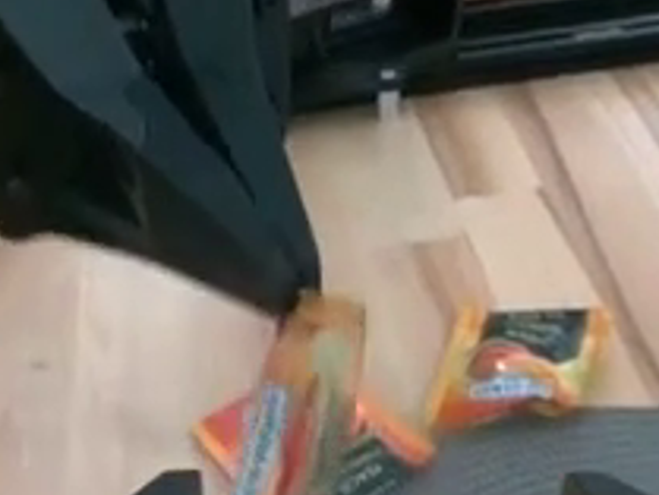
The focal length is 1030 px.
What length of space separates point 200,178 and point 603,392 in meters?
0.272

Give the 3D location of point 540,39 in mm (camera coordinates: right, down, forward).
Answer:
(120, -117, 601)

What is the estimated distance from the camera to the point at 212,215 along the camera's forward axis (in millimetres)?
172

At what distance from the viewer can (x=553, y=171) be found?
0.526m

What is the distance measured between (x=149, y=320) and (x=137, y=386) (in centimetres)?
4.1

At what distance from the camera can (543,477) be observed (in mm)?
371

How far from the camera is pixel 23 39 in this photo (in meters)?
0.181

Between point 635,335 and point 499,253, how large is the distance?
7.6 centimetres

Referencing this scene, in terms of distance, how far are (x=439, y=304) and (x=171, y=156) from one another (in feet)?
0.940

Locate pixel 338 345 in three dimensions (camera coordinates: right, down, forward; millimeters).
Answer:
(1, 14, 148)

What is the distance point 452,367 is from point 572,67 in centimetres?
25.4

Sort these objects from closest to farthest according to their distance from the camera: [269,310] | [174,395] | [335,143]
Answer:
1. [269,310]
2. [174,395]
3. [335,143]

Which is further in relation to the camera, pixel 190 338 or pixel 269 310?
pixel 190 338

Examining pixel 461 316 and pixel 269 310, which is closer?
pixel 269 310

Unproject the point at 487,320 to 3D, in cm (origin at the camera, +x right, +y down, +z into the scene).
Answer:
(6.6, 3.2, 43.7)

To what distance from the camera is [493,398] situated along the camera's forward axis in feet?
1.262

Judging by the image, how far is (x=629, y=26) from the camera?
602 mm

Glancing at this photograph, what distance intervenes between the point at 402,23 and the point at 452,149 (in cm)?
28.5

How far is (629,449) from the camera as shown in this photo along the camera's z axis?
0.379 metres

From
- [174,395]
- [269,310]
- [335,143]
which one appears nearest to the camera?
[269,310]

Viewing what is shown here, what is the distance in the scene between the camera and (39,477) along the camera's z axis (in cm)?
38.5

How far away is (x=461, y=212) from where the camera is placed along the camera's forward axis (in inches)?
19.83
